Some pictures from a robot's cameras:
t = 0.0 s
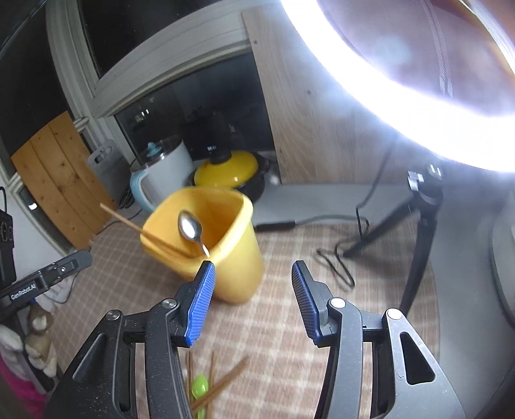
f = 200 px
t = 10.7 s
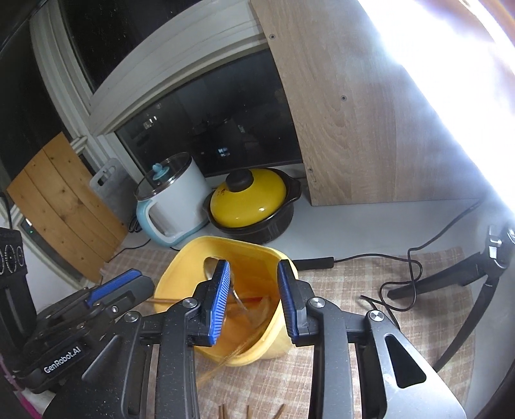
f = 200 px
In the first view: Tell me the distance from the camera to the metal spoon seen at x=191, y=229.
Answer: 29.2 cm
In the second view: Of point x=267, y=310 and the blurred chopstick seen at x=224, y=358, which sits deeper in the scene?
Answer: point x=267, y=310
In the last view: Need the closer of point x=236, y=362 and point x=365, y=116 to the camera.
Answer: point x=236, y=362
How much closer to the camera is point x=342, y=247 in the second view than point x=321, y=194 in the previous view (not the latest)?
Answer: 10.1 cm
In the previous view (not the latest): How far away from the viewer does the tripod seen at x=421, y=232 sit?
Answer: 14.0 cm
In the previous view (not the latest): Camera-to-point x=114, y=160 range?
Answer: 61.2 cm
